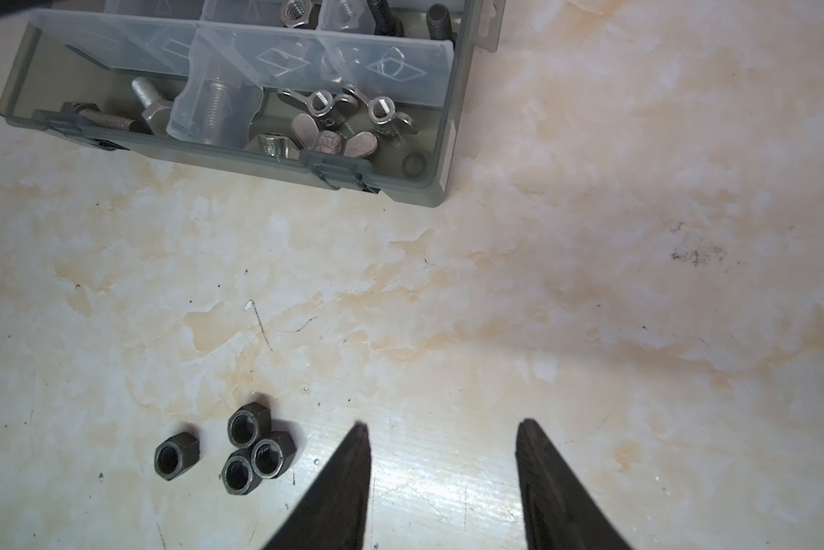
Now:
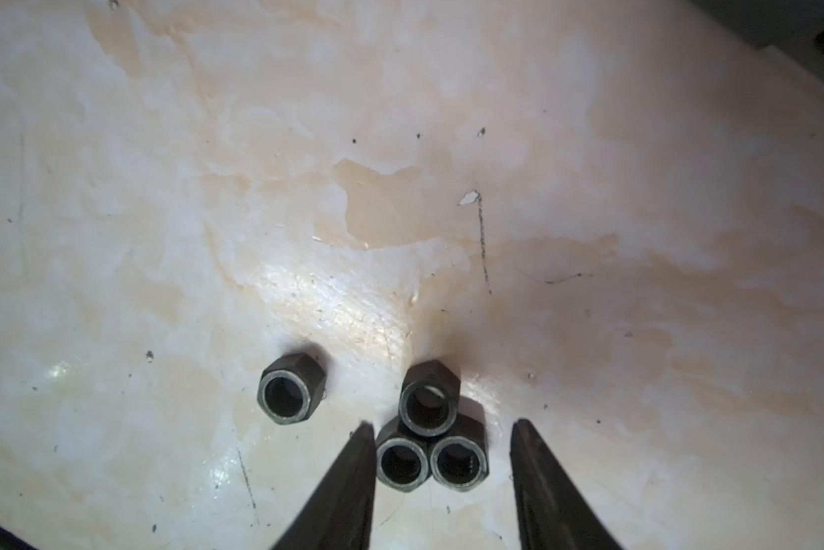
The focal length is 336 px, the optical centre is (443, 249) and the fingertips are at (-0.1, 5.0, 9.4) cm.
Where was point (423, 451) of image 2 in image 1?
[247, 459]
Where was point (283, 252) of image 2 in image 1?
[166, 376]
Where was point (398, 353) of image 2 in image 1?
[233, 408]
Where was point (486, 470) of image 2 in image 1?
[283, 455]
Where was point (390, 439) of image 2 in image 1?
[227, 459]
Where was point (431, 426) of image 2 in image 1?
[247, 440]
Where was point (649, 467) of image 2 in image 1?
[386, 416]
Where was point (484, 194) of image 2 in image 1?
[254, 300]
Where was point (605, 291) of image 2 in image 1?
[325, 322]
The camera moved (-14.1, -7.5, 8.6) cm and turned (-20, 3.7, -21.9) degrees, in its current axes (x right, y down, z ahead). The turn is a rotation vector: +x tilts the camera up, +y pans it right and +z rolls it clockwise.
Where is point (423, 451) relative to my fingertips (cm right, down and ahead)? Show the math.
In image 1: (247, 459)
Lens distortion: small
Without the rotation = (247, 459) rotated by (20, -3.7, 21.9) degrees = (199, 246)
Shift in x = 199 - 423 = -224 px
Pixels from centre = 199 - 443 = -244 px
Depth = (focal length · move right - pixels from centre · move ahead) / shift = (336 · (-14.1) - (-244) · 8.6) / (-224) = (-4737.6 - (-2098.4)) / (-224) = -2639.2 / (-224) = 11.8 cm
Right of the camera ≈ -0.7 cm
Down from the camera ≈ 6.7 cm
From the fingertips = (right, down, depth) - fingertips = (-0.7, 6.7, 11.8) - (-0.1, 5.0, 9.4) = (-0.6, 1.7, 2.4) cm
Between the fingers? no
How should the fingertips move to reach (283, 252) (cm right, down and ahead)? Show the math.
In image 1: (166, 376)
Lens distortion: small
Without the rotation = (166, 376) rotated by (20, -3.7, 21.9) degrees = (126, 140)
Shift in x = 126 - 283 = -157 px
Pixels from centre = 126 - 443 = -317 px
Depth = (focal length · move right - pixels from centre · move ahead) / shift = (336 · (-14.1) - (-317) · 8.6) / (-157) = (-4737.6 - (-2726.2)) / (-157) = -2011.4 / (-157) = 12.8 cm
Right of the camera = (x - centre x) · depth / focal length = (283 - 443) · 12.8 / 336 = -6.1 cm
Down from the camera = (y - centre y) · depth / focal length = (252 - 249) · 12.8 / 336 = 0.1 cm
From the fingertips = (right, down, depth) - fingertips = (-6.1, 0.1, 12.8) - (-0.1, 5.0, 9.4) = (-6.0, -4.9, 3.4) cm
Between the fingers? no
